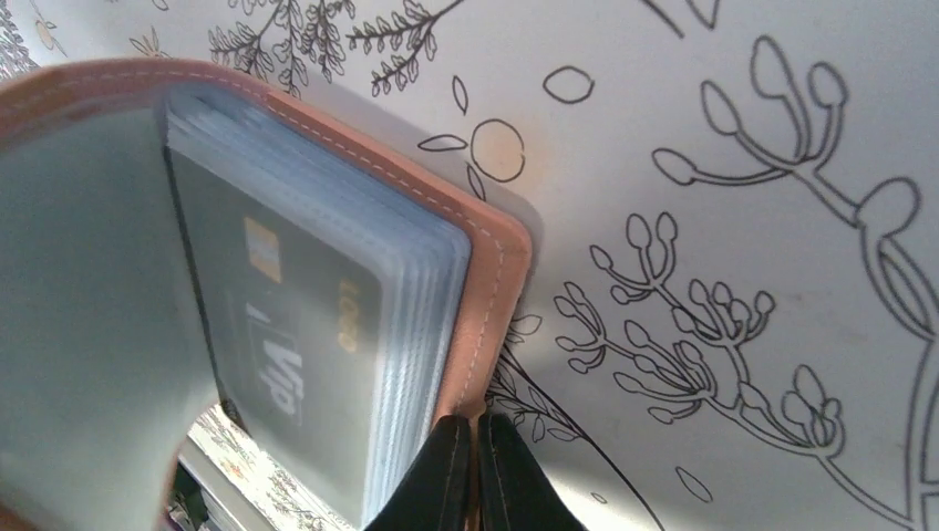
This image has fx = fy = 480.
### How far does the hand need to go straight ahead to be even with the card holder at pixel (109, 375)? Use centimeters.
0.6 centimeters.

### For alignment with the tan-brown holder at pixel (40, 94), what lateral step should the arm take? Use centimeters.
Left 6.9 centimeters.

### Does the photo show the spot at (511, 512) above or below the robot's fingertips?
Below.

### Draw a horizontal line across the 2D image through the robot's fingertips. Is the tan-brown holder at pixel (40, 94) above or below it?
Above.

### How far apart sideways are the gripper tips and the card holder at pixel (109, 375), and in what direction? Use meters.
Left 0.079 meters.

